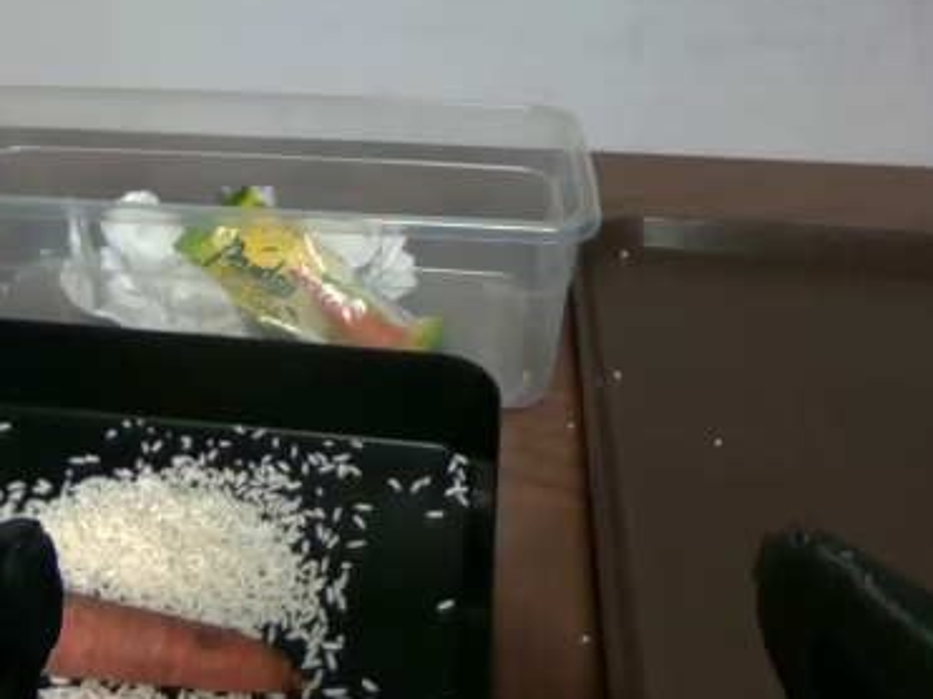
(1) Along the approach direction, how far must the gripper still advance to reach the carrot at [132, 644], in cm? No need to be exact.
Solution: about 10 cm
(2) How far must the arm move sideways so the gripper is aligned with the carrot at [132, 644], in cm? No need to be exact.
Solution: 8 cm to the left
(3) Please tell me how far I should go up or down in the gripper's own frame to center on the carrot at [132, 644]. Report lengths in cm. No need to be exact.
Solution: 14 cm down
